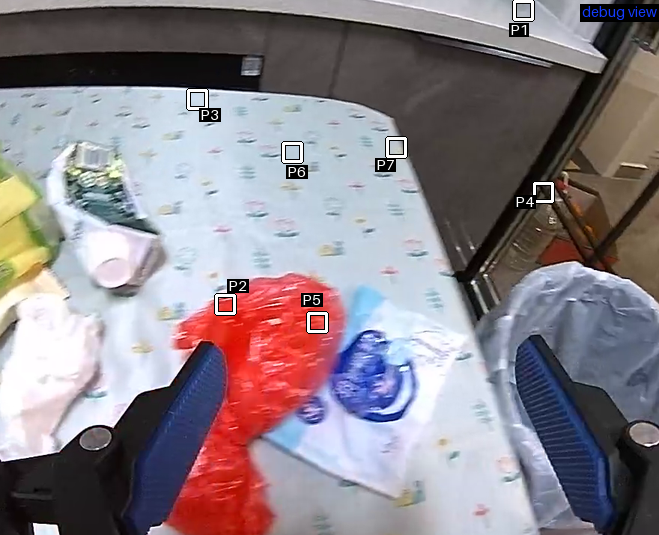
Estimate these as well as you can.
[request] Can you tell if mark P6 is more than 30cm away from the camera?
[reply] Yep
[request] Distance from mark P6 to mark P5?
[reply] 23.1cm
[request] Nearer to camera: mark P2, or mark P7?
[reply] Mark P2
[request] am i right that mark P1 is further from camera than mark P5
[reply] Yep
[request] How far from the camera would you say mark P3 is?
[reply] 45.8cm
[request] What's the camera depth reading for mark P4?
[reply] 100.9cm
